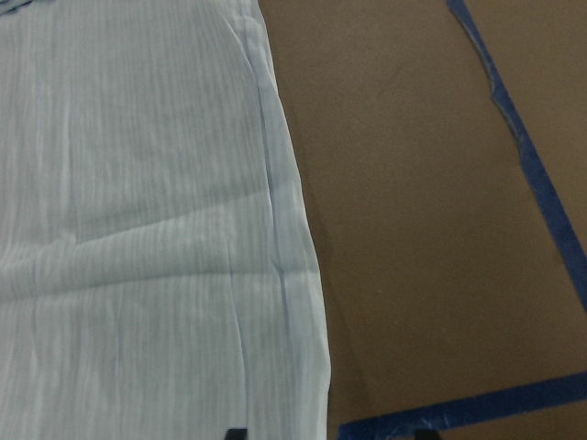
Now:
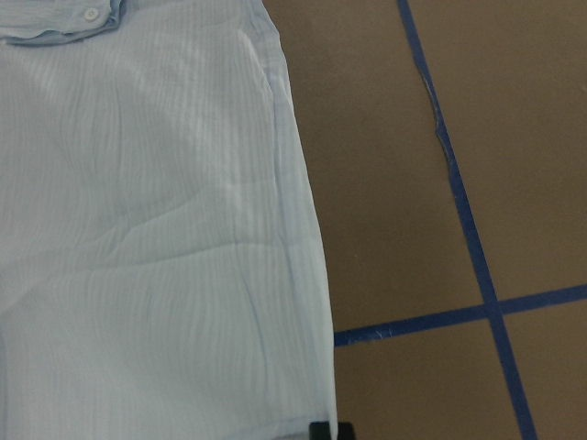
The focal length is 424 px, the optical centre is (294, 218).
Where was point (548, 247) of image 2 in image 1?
out of view
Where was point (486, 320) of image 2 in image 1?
out of view
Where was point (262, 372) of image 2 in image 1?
out of view
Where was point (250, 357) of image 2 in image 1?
out of view
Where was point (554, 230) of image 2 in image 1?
out of view
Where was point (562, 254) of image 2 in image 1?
out of view
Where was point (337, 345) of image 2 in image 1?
out of view
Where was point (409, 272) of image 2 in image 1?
[470, 315]
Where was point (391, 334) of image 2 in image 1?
[448, 423]
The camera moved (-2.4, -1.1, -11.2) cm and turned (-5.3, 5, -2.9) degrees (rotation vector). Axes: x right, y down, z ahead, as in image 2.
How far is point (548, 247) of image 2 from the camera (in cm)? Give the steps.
In image 1: out of view, so can't triangulate
Depth ≈ 30.6 cm
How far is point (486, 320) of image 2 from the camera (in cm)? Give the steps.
In image 1: out of view, so can't triangulate
Depth ≈ 29.5 cm
